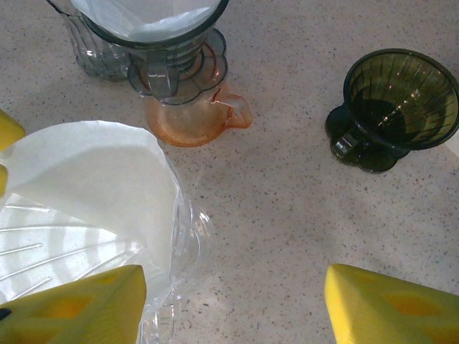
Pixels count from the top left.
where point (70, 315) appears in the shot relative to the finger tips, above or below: below
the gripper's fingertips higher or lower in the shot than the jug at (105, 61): lower
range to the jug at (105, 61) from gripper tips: 32 centimetres
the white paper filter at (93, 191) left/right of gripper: left
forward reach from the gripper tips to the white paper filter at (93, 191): 4 centimetres
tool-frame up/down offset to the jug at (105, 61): up by 5 centimetres
